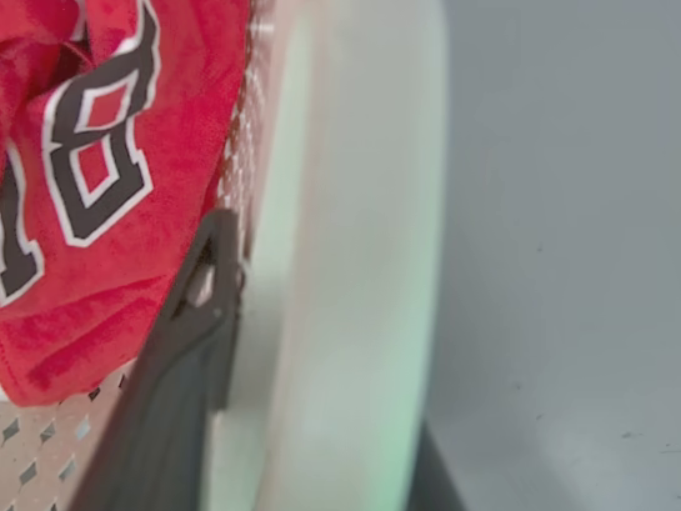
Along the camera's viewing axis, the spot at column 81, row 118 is 13.7 cm out.
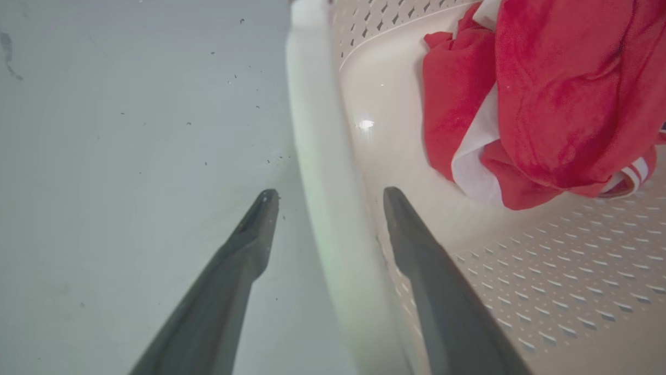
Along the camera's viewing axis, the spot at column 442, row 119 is 20.8 cm out.
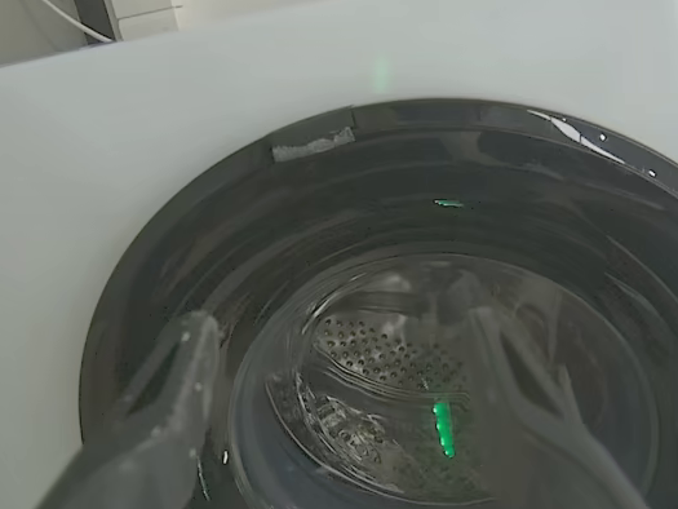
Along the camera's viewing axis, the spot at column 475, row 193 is 36.5 cm out.
